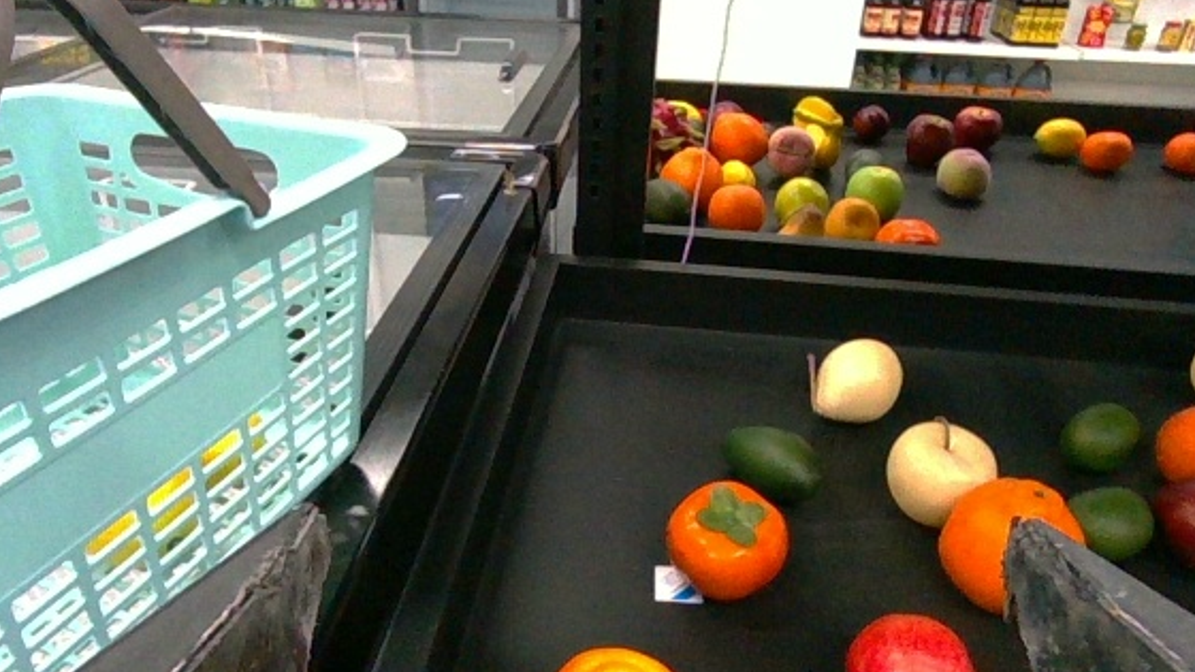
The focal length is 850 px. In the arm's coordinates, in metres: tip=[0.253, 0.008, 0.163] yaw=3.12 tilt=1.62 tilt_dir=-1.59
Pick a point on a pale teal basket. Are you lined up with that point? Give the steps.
Pale teal basket: at (122, 333)
Going straight down, the gripper lands: below the picture
Offset right in the picture ≈ -0.169 m
Offset up in the picture ≈ 0.184 m
Picture right, in the arm's axes = (cos(yaw), sin(yaw)) = (cos(3.12), sin(3.12)) = (-1.000, 0.022)
Picture up, in the arm's axes = (-sin(yaw), cos(yaw)) = (-0.022, -1.000)
Move = offset right × picture right + offset up × picture up = -0.169 × (-1.000, 0.022) + 0.184 × (-0.022, -1.000) = (0.165, -0.188) m
Goal = tip + move = (0.253, 0.008) + (0.165, -0.188) = (0.418, -0.180) m
Distance to move = √(0.165² + (-0.188)²) = 0.250 m
Lined up (within 0.02 m)? 0.250 ≥ 0.02, so no
